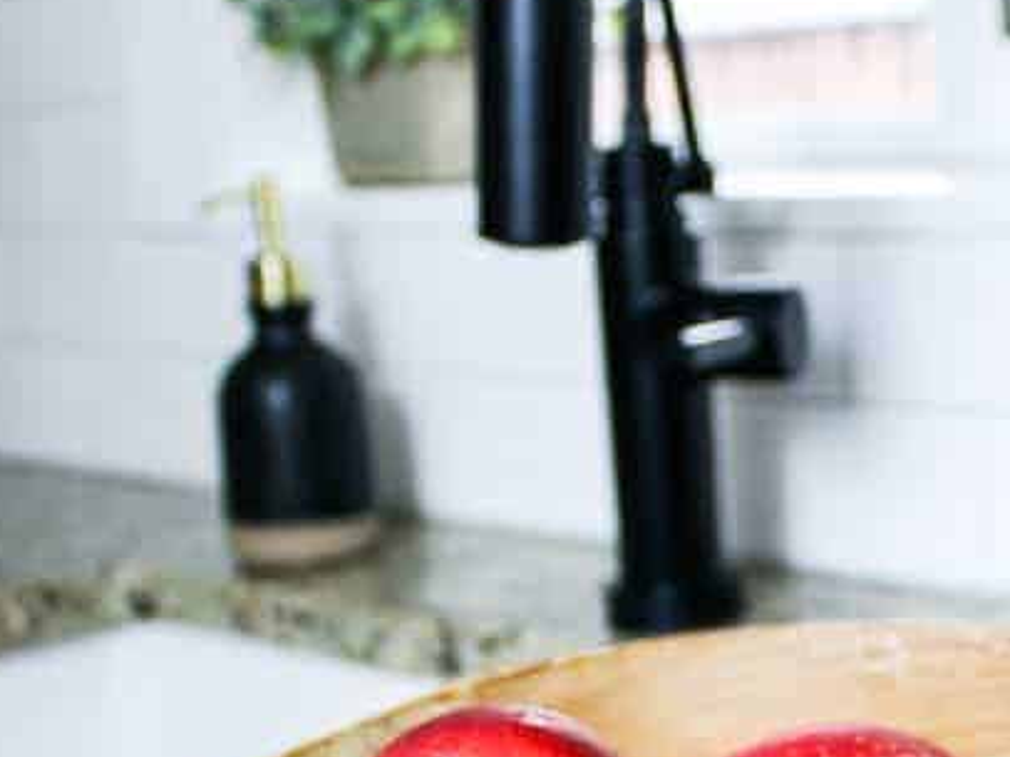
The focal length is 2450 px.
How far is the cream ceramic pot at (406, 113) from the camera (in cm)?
200.4
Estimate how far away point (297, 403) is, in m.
1.883
